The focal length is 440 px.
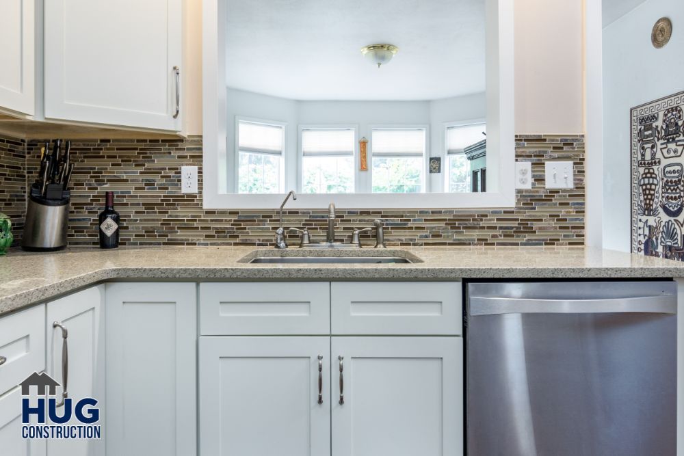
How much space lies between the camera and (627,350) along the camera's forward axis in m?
1.27

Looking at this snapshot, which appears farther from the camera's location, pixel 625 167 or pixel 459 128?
pixel 459 128

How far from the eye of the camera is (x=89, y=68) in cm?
158

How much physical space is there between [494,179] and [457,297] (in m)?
0.83

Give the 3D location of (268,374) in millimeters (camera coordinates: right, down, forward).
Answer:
(-213, 425, 1290)

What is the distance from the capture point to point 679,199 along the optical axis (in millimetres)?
3055

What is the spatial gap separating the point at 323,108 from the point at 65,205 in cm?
563

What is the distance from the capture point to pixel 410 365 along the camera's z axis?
1.29m

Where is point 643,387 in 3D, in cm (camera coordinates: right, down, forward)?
(86, 46, 127)

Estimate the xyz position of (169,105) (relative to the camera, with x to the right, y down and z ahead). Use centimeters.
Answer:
(-67, -48, 174)

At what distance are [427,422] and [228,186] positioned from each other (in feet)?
16.8

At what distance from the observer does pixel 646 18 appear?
11.1 ft

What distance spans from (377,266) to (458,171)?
19.1ft

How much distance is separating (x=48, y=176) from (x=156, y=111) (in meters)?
0.52

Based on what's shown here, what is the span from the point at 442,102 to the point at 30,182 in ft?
19.8

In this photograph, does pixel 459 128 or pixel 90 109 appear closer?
pixel 90 109

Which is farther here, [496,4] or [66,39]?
[496,4]

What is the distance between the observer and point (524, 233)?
1.89 metres

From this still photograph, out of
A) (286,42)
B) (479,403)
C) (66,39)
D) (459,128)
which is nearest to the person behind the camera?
(479,403)

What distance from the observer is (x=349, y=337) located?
129cm

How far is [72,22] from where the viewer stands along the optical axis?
1.54 meters

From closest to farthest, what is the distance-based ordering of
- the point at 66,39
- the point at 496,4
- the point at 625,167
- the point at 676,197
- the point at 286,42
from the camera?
the point at 66,39 < the point at 496,4 < the point at 676,197 < the point at 625,167 < the point at 286,42

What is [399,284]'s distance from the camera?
1301 millimetres
